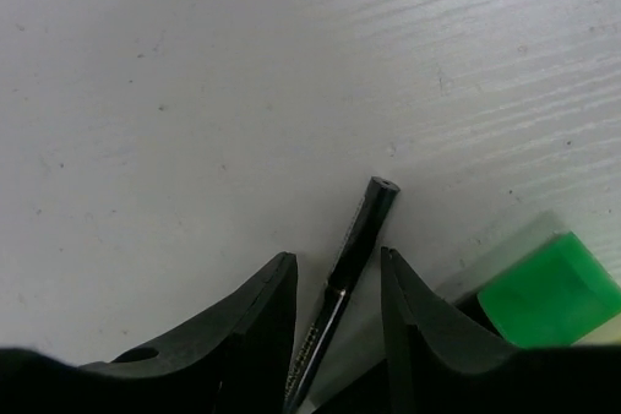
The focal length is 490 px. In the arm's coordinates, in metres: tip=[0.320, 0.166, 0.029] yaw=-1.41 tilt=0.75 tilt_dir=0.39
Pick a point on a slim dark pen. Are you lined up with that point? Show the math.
Slim dark pen: pixel (381, 191)
Where the gripper would land if it went straight down: (340, 258)
Gap right in the picture ≈ 0.014 m
Gap up in the picture ≈ 0.022 m
Picture right, in the arm's axes = (cos(yaw), sin(yaw)) = (cos(-1.41), sin(-1.41)) = (0.160, -0.987)
Picture up, in the arm's axes = (-sin(yaw), cos(yaw)) = (0.987, 0.160)
Move = gap right * picture right + gap up * picture up = 0.014 * (0.160, -0.987) + 0.022 * (0.987, 0.160) = (0.024, -0.010) m
Target = tip + move = (0.320, 0.166) + (0.024, -0.010) = (0.344, 0.156) m
Length of the move = sqrt(0.024^2 + (-0.010)^2) = 0.026 m
Lined up (within 0.02 m)? 0.026 >= 0.02, so no
